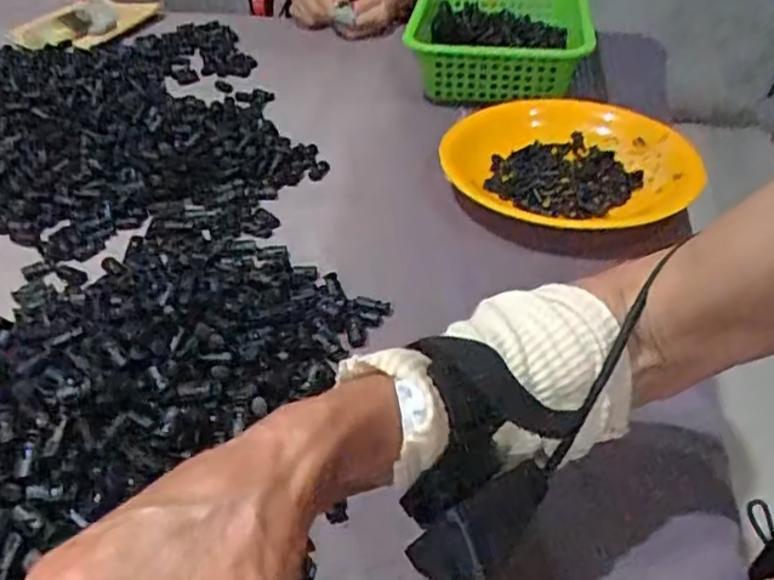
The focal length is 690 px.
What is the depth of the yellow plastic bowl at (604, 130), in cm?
69.2
